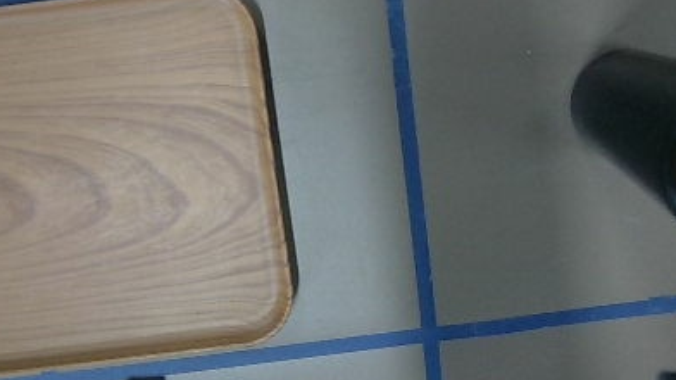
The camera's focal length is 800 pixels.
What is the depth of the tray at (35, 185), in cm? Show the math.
True span ≈ 22.7 cm
Edges: (4, 7), (49, 367)
Span in the image = √((49 − 4)² + (367 − 7)²) = 363 px
Depth = focal length × true span / span in the image = 800 × 22.7 / 363 = 50.0 cm
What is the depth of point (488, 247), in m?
0.496
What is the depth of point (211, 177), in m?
0.484
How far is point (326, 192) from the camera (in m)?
0.488
